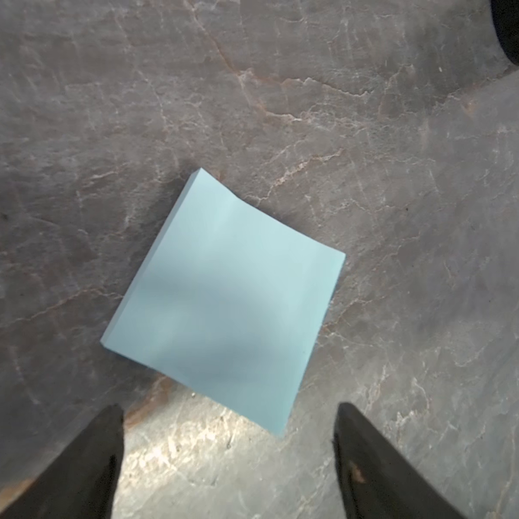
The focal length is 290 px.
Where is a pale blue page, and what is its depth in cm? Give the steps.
Location: (220, 314)
Endpoints: (148, 255), (315, 341)
Size in the image = sqrt((315 - 148)^2 + (341 - 255)^2) = 188 px
Actual size ≈ 8.4 cm
Depth = focal length * actual size / size in the image = 290 * 8.4 / 188 = 13.0 cm
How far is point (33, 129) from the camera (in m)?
0.108
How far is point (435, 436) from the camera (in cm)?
20.4
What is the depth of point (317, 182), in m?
0.168
